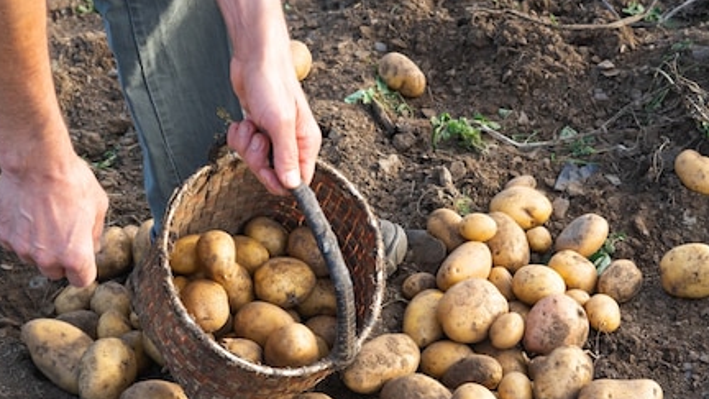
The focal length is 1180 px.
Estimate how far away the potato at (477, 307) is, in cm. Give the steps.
Edge pixels: (491, 282), (447, 337)
Real size ~ 15.2 cm
Size in the image = sqrt((491 - 447)**2 + (337 - 282)**2) = 70 px
Distance from the camera = focal length * real size / size in the image = 1180 * 15.2 / 70 = 256.2 cm
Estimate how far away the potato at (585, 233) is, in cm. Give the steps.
Edge pixels: (557, 236), (608, 236)
Real size ~ 11.9 cm
Size in the image = 608 - 557 = 51 px
Distance from the camera = focal length * real size / size in the image = 1180 * 11.9 / 51 = 275.3 cm
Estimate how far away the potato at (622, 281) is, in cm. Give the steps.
Edge pixels: (631, 260), (612, 298)
Real size ~ 9.8 cm
Size in the image = sqrt((631 - 612)**2 + (298 - 260)**2) = 42 px
Distance from the camera = focal length * real size / size in the image = 1180 * 9.8 / 42 = 275.3 cm
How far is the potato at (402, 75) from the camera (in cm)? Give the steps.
Edge pixels: (381, 58), (424, 93)
Real size ~ 15.5 cm
Size in the image = sqrt((424 - 381)**2 + (93 - 58)**2) = 55 px
Distance from the camera = focal length * real size / size in the image = 1180 * 15.5 / 55 = 332.5 cm
